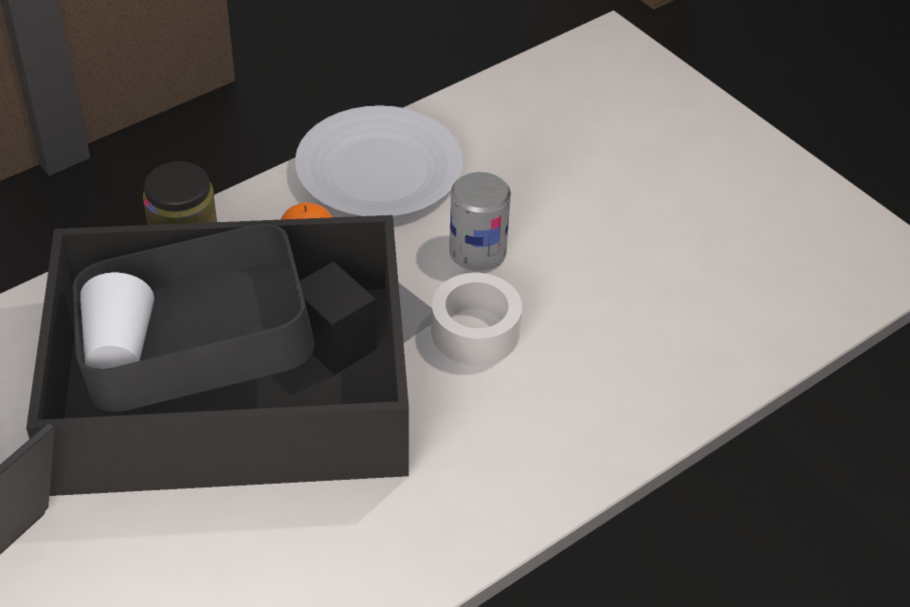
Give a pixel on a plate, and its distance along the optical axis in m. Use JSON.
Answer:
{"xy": [378, 160], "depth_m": 2.029}

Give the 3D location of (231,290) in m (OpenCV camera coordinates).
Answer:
(-0.261, -0.015, 1.742)

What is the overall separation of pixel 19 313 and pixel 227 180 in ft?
4.681

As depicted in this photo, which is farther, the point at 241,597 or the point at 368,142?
the point at 368,142

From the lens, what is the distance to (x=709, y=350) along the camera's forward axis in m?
1.812

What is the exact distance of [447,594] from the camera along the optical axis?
1.567m

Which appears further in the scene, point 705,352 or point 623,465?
point 705,352

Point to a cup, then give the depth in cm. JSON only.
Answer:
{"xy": [115, 319], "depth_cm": 161.3}

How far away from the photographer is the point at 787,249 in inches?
76.18

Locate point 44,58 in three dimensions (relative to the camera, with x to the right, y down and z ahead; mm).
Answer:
(-834, -497, 3020)

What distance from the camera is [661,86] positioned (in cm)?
216.1

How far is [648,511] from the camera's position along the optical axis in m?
2.653

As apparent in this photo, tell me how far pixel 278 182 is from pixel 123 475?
52.8 centimetres

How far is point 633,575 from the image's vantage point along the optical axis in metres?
2.560

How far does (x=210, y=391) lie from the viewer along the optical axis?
174.4 cm

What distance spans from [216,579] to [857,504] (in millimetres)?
1474

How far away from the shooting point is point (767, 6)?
12.190ft

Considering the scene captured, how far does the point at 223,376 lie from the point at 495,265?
437 millimetres

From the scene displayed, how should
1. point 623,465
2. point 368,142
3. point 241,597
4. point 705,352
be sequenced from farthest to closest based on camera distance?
point 368,142
point 705,352
point 623,465
point 241,597
